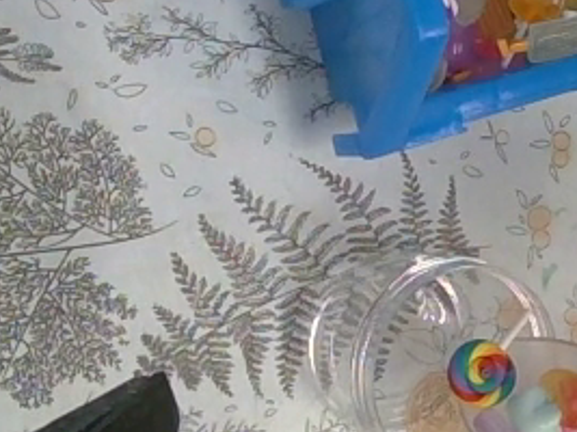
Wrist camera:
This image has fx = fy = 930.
> Need depth of the point at (150, 247) from the camera. In centimeters, please. No need to be exact. Digits only.
36
> How far are the point at (271, 262) and the point at (467, 240) from each other (centimeters)? No need to be exact. Digits only.
9
> Estimate the distance from the camera to the point at (83, 74). In centimeters, please. No need to be exact. Digits only.
35
